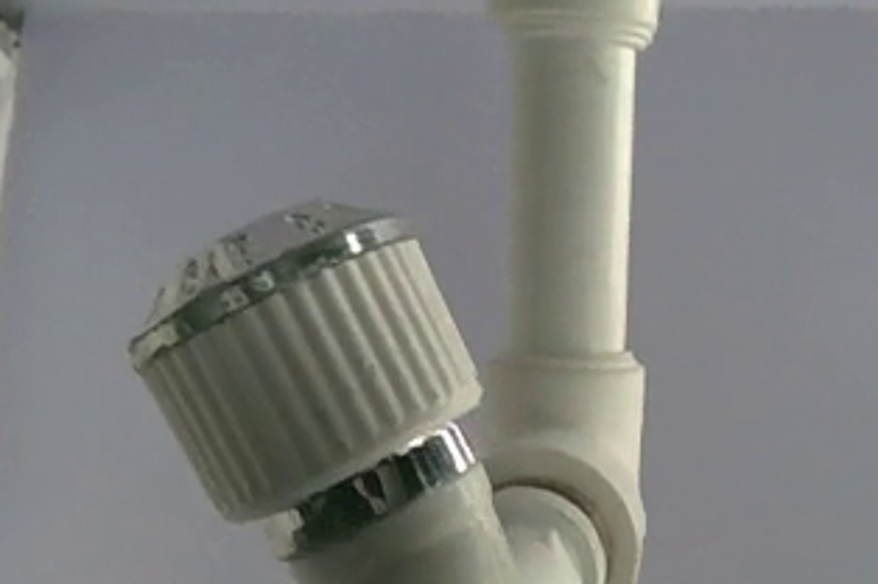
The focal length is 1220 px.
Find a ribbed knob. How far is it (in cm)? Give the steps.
Pixel: (300, 356)
Edges: (168, 418), (433, 280)
Apparent size = sqrt((433 - 168)^2 + (418 - 280)^2) = 299 px
Actual size ≈ 3.6 cm
Distance = focal length * actual size / apparent size = 1220 * 3.6 / 299 = 14.7 cm
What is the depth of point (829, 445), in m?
0.737
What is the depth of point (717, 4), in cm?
81.1
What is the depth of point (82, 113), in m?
0.836
